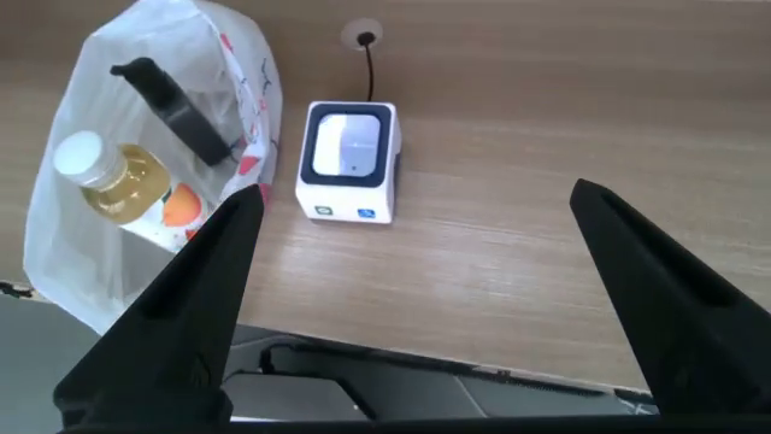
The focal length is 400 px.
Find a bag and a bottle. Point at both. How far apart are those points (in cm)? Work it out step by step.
Bag: at (92, 265), depth ≈ 38.9 cm
Bottle: at (135, 194), depth ≈ 30.5 cm
Gap across the image ≈ 11.8 cm
Depth gap = 38.9 - 30.5 = 8.4 cm
Distance = √(gap across the image² + depth gap²) = √(11.8² + 8.4²) = 14.5 cm
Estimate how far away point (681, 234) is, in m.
0.385
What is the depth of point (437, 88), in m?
0.489
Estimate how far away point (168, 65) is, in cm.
46.9
